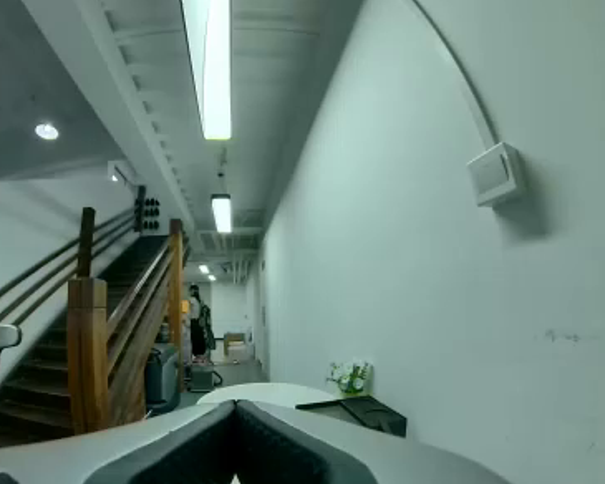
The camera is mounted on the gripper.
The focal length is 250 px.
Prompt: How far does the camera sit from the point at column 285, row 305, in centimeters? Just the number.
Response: 231.6

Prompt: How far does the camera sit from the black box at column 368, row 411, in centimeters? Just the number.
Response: 62.2

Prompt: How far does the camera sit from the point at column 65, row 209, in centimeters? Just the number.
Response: 238.3

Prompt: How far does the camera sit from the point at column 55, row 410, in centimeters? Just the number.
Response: 108.3

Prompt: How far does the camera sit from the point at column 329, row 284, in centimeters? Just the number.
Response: 130.7

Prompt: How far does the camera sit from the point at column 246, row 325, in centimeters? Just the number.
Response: 405.8

